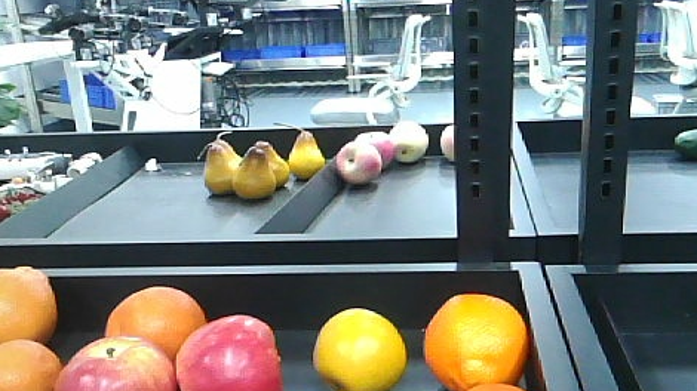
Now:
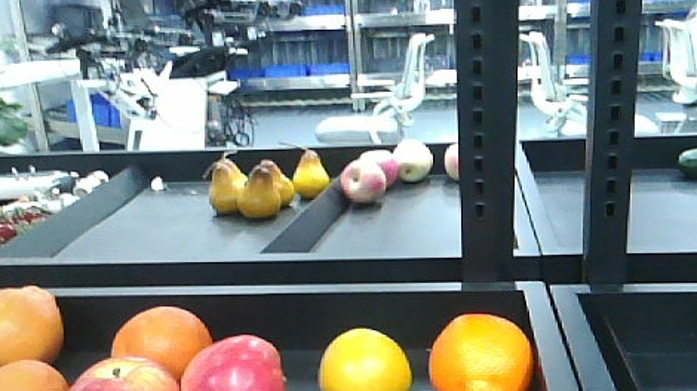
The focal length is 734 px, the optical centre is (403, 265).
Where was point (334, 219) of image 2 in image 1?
[329, 200]
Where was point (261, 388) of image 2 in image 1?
[256, 368]
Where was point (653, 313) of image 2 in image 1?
[648, 293]
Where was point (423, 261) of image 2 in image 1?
[418, 241]
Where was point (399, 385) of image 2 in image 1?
[394, 365]
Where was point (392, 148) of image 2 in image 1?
[388, 129]
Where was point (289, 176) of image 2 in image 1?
[285, 157]
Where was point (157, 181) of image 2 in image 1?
[152, 162]
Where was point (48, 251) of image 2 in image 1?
[41, 231]
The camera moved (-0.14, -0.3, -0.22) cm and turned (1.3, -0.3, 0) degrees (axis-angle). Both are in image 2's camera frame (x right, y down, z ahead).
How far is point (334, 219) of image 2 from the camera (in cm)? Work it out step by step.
Match in image 1: (329, 200)
Lens distortion: small
With the camera's turn undone = (329, 200) rotated by (-1.3, 0.3, 0) degrees = (333, 217)
Shift in y = 217 − 219 = -2 px, too small to triangulate
Depth by eye ≈ 127.3 cm
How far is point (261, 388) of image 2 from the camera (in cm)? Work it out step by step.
Match in image 1: (256, 368)
Lens distortion: small
With the camera's turn undone = (256, 368) rotated by (-1.3, 0.3, 0) degrees = (259, 385)
Shift in y = 385 − 388 = -3 px, too small to triangulate
Depth by eye ≈ 59.7 cm
